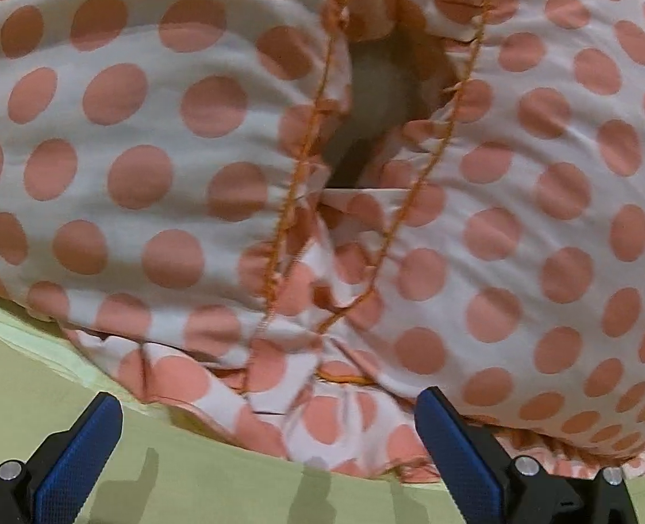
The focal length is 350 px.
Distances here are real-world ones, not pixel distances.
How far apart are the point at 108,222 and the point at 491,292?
7.41 inches

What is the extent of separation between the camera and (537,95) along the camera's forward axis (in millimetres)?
153

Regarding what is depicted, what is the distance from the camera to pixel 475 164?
0.608 feet

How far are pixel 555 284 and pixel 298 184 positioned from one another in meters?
0.142

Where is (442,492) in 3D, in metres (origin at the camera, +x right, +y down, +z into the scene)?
(0.070, 0.121, 0.155)

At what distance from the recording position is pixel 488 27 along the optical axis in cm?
16.9

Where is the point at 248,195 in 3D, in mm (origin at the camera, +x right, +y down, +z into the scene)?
(-32, -30, 153)

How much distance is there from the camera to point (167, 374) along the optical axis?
138 mm

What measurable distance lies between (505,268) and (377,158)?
0.374 ft

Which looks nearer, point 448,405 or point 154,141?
point 448,405

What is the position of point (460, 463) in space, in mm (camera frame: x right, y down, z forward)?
(38, 50, 76)

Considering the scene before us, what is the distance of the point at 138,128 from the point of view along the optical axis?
0.419 ft

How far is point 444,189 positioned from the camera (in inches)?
7.69

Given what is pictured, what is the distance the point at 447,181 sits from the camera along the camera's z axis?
19.5 centimetres

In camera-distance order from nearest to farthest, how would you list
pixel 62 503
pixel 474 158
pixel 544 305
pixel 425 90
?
pixel 62 503, pixel 544 305, pixel 474 158, pixel 425 90

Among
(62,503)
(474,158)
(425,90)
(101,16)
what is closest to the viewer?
(62,503)

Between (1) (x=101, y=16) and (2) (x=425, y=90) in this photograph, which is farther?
(2) (x=425, y=90)

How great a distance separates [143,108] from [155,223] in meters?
0.051

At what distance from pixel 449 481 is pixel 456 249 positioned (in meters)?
0.129

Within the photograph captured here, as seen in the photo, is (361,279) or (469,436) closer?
(469,436)

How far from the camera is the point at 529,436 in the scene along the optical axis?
19.7 centimetres

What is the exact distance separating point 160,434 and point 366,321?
0.408 feet

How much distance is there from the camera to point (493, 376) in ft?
0.564
